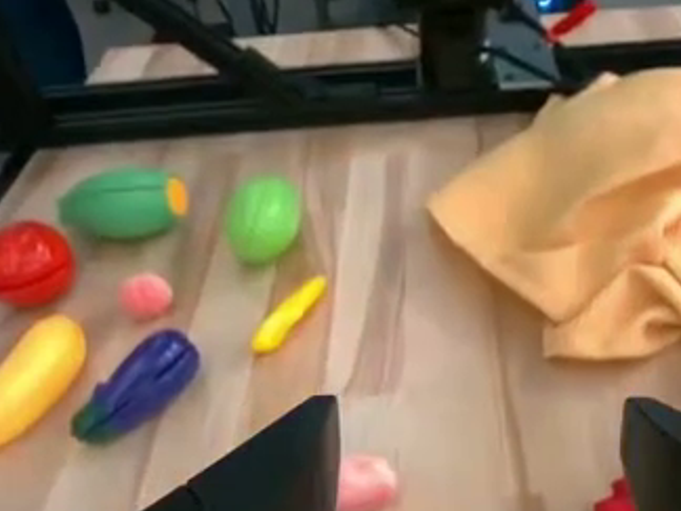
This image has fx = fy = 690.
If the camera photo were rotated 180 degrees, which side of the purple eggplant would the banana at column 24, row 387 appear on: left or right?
right

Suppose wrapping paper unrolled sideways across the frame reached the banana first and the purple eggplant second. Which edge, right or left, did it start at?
left

